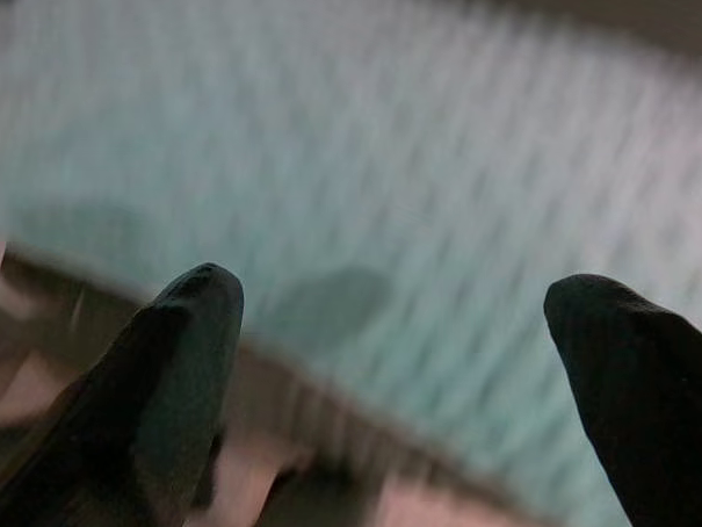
From where the picture was taken, the point at (223, 53) is about 18 centimetres away.
The camera sees the point at (619, 290) at a depth of 9 centimetres.
The point at (659, 513) appears at a camera distance of 7 centimetres.
Measured from the camera, the farther of the point at (175, 509) and the point at (230, 56) is the point at (230, 56).
From the lens, the point at (140, 51) is about 18 centimetres away.
The estimated distance from the point at (619, 290) to the point at (140, 51) is 18 centimetres.
